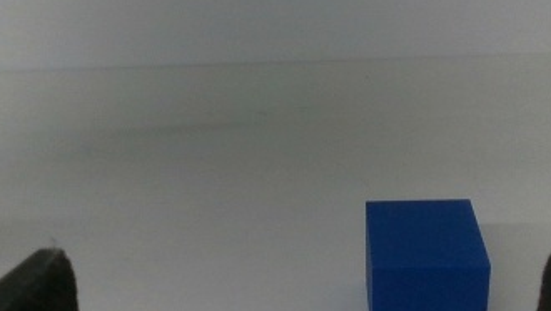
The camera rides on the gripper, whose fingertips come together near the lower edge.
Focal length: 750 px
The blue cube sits 21.5 cm from the gripper's fingertips.
